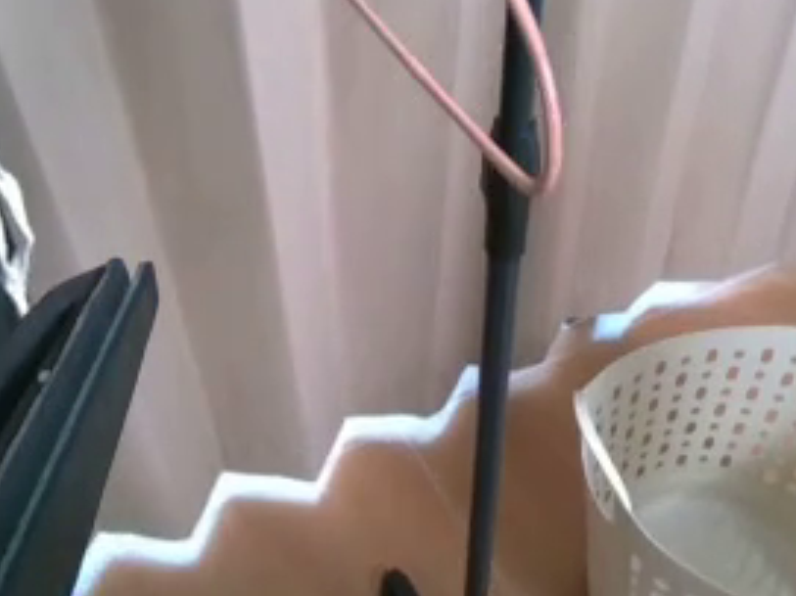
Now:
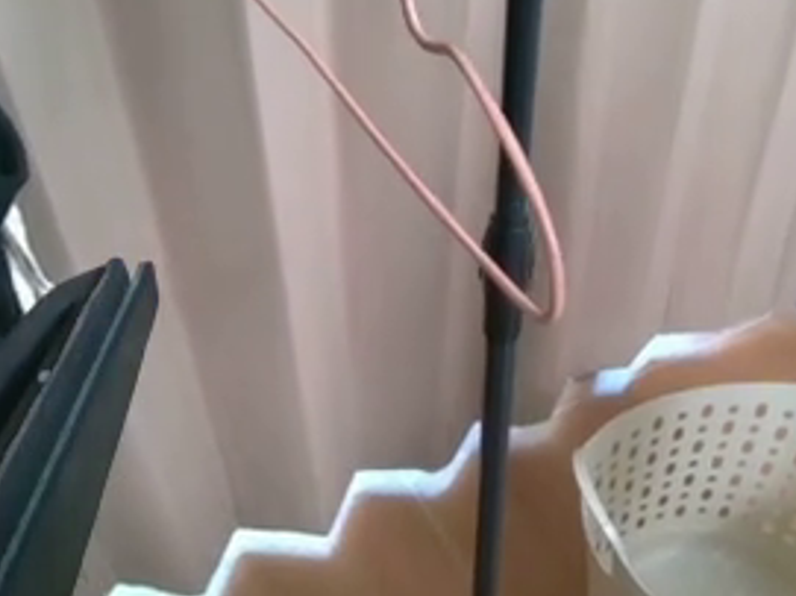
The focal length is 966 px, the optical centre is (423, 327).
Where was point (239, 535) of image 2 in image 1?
[225, 479]
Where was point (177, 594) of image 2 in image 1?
[161, 539]
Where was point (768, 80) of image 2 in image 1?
[779, 12]
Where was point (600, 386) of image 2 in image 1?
[599, 330]
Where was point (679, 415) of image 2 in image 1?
[683, 359]
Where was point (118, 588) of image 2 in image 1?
[101, 537]
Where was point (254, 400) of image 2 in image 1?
[240, 341]
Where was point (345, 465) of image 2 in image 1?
[334, 411]
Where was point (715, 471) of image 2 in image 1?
[717, 418]
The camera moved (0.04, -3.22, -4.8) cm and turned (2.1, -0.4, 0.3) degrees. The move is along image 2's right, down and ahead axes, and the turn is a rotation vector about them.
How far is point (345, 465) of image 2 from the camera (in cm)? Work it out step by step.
Same point in image 1: (334, 411)
Lens distortion: small
With the camera's turn undone = (334, 411) rotated by (-2.1, 0.4, -0.3) degrees = (341, 447)
Parallax in y = 447 - 465 = -18 px
Pixels from centre = 447 - 327 = 120 px
Depth = (focal length * move down - pixels from centre * move ahead) / parallax = (966 * (-3.22) - 120 * (-4.8)) / (-18) = (-3110.52 - (-576)) / (-18) = -2534.52 / (-18) = 140.8 cm
